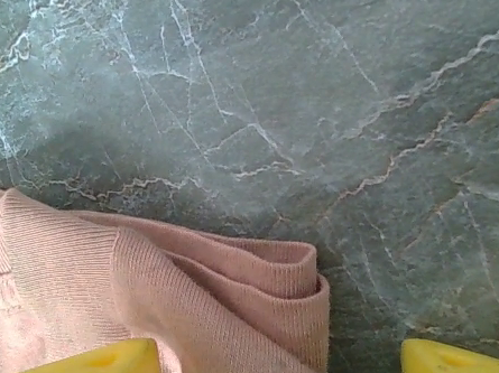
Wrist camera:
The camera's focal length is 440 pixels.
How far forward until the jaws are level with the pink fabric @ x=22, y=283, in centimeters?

In the pointing direction, the distance still to close between the jaws and the pink fabric @ x=22, y=283 is 1 centimeter.

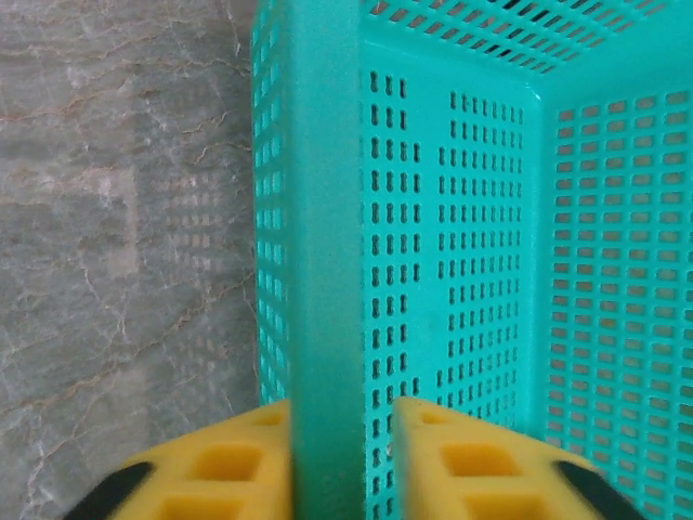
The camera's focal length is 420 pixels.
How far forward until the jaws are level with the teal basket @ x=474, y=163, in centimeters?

In the pointing direction, the distance still to close between the jaws and the teal basket @ x=474, y=163 is 17 centimeters.

